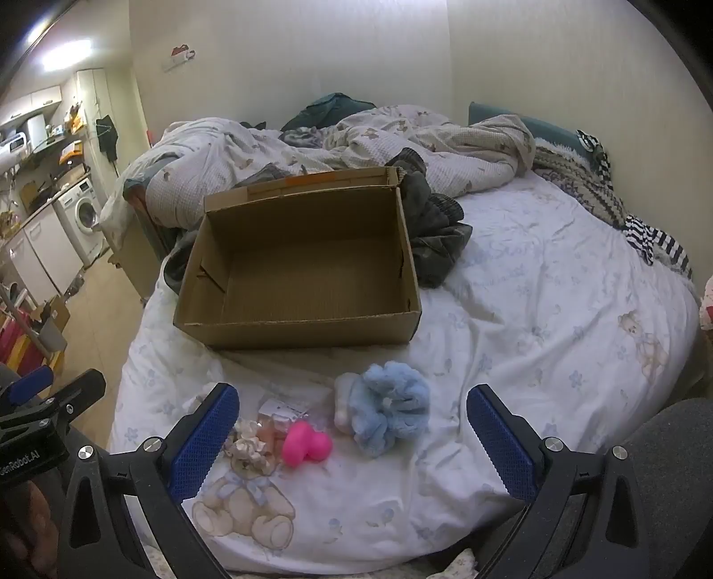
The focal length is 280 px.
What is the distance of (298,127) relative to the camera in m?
1.120

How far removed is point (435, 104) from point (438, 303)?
5.839ft

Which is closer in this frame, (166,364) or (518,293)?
(166,364)

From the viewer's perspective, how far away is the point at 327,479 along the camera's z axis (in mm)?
227

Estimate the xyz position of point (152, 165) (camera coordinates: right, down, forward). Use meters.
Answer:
(-0.569, -0.404, 0.536)

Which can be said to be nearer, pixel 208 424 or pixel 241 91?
pixel 208 424

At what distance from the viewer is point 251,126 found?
126.3cm

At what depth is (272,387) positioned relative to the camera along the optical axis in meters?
0.305

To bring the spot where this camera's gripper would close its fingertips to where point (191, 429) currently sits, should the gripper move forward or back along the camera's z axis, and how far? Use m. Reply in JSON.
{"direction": "back", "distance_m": 0.057}

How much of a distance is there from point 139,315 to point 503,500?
1603mm

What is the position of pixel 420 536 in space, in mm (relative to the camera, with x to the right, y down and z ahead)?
(60, 209, 181)

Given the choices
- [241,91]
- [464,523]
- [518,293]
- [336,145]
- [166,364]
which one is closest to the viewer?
[464,523]

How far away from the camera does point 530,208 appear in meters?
0.594

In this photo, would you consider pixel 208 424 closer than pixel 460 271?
Yes

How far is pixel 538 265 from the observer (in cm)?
40.8

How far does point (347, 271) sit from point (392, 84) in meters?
1.678

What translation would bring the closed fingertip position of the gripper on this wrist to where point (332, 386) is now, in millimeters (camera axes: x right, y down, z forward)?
(-26, 52, 174)

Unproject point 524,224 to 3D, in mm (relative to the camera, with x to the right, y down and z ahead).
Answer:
(394, -196, 525)

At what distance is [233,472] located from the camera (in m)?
0.229

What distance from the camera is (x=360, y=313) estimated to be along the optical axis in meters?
0.368

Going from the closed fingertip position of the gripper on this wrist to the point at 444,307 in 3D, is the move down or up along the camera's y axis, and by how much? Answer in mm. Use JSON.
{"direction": "up", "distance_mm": 38}

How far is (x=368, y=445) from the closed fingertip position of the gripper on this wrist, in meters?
0.138

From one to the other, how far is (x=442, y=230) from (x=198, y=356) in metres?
0.413

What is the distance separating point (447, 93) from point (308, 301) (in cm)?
189.8

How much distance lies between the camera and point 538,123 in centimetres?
77.0

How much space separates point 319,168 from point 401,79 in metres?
1.380

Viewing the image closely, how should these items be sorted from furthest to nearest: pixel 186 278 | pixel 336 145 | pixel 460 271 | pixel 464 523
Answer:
pixel 336 145 > pixel 460 271 > pixel 186 278 > pixel 464 523
